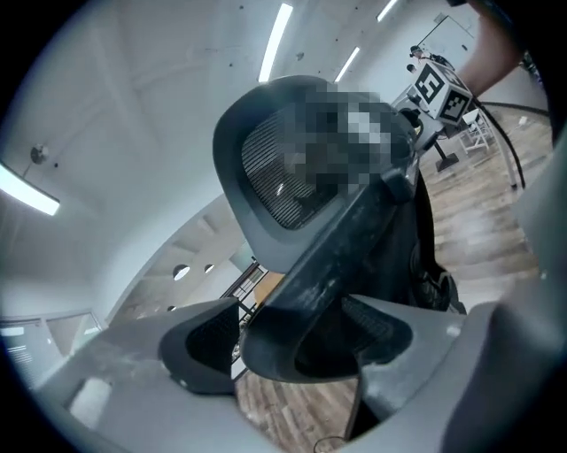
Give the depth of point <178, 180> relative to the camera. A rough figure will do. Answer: ~70 in.
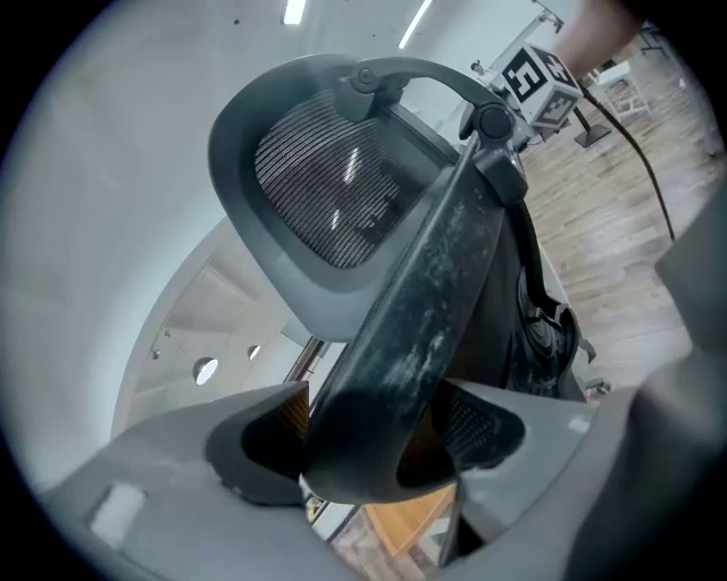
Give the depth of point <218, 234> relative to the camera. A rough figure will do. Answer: ~43 in.
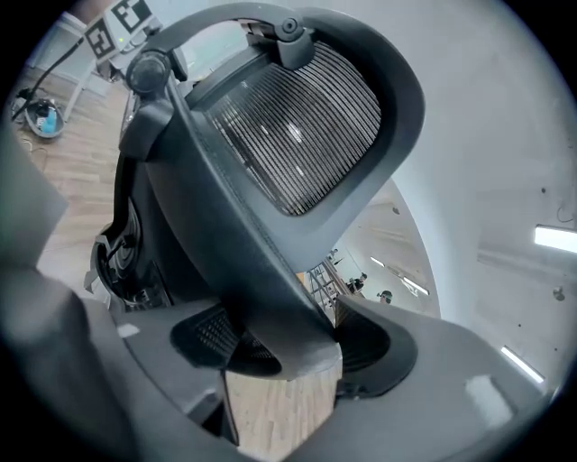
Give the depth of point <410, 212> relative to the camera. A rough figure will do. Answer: ~51 in.
